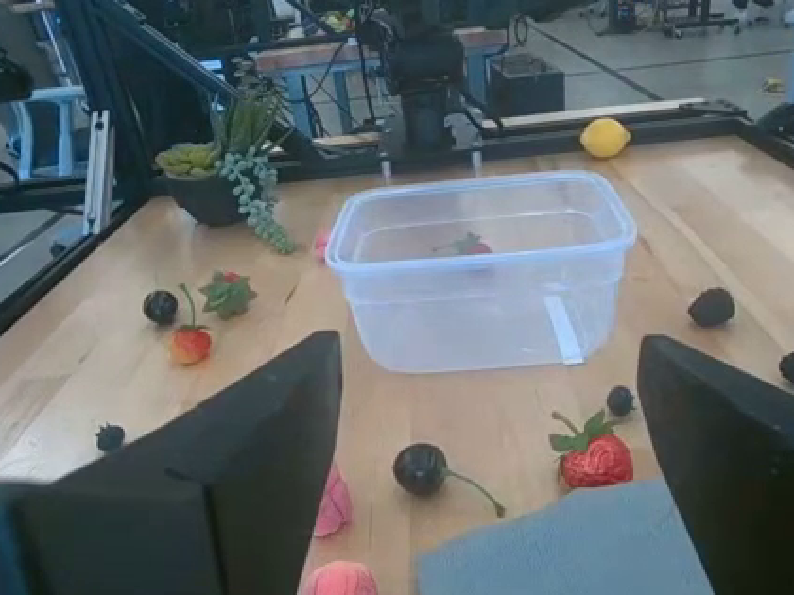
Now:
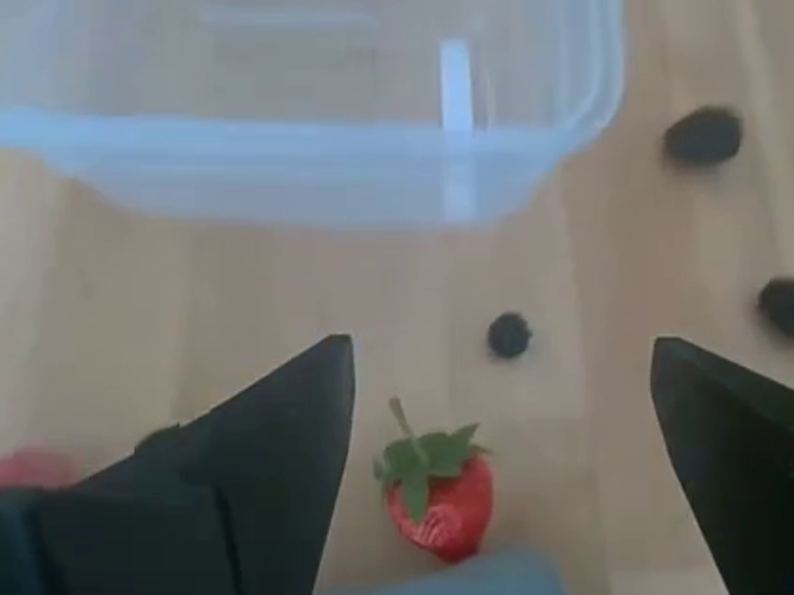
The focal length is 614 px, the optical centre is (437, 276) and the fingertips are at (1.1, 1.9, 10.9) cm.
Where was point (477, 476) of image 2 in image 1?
[615, 435]
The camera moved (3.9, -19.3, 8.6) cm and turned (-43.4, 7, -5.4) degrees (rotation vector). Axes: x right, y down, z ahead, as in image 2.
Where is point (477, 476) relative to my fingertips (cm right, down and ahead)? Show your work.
Match in image 1: (615, 435)
Lens distortion: small
Without the rotation = (615, 435) rotated by (43.4, -7, 5.4) degrees = (553, -45)
Parallax in y = -45 - 476 = -521 px
Pixels from centre = -45 - 276 = -321 px
Depth = (focal length * move down - pixels from centre * move ahead) / parallax = (614 * (-19.3) - (-321) * 8.6) / (-521) = (-11850.2 - (-2760.6)) / (-521) = -9089.6 / (-521) = 17.4 cm
Right of the camera = (x - centre x) * depth / focal length = (477 - 437) * 17.4 / 614 = 1.1 cm
Down from the camera = (y - centre y) * depth / focal length = (476 - 276) * 17.4 / 614 = 5.7 cm
From the fingertips = (right, down, depth) - fingertips = (1.1, 5.7, 17.4) - (1.1, 1.9, 10.9) = (0.0, 3.8, 6.5) cm
Would closing now pinch that exact spot? no
